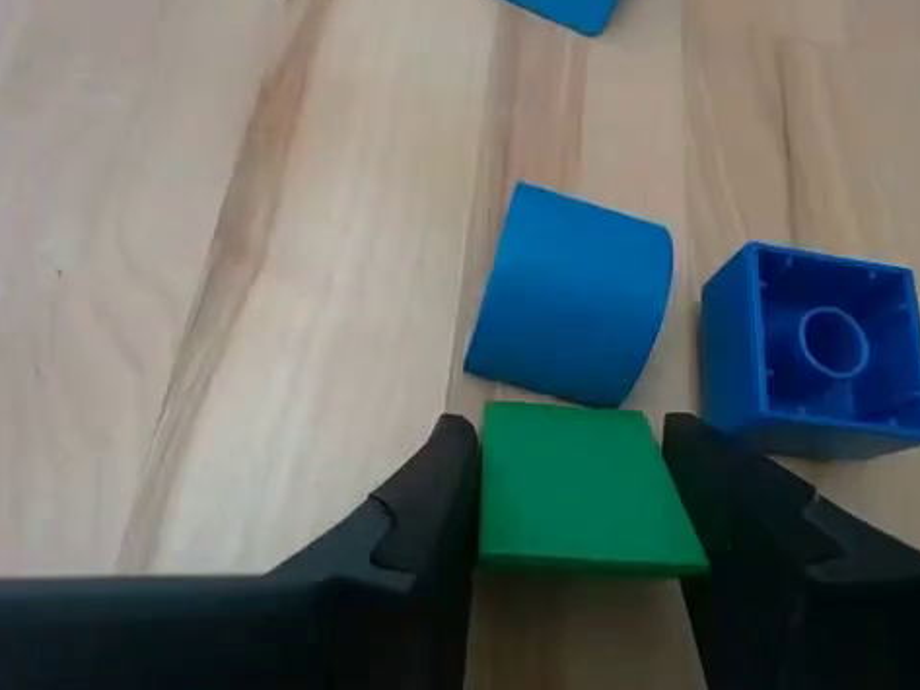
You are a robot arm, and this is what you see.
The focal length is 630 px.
Q: Do you know how wide the rounded blue block at <570, 296> is? Roughly is fine.
A: Around 3cm
Q: the depth at the green block at <576, 488>? Roughly is fine.
A: Around 9cm
Q: Compute the depth of the square blue block at <823, 354> in camera coordinates. Roughly is fine.
A: Around 11cm
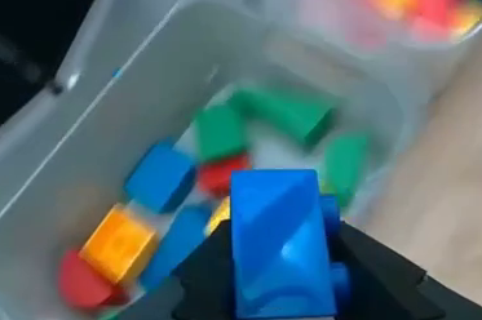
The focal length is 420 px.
Q: Do you know how wide the blue block is? Roughly is fine.
A: Around 2cm
Q: the depth at the blue block? Roughly is fine.
A: Around 8cm
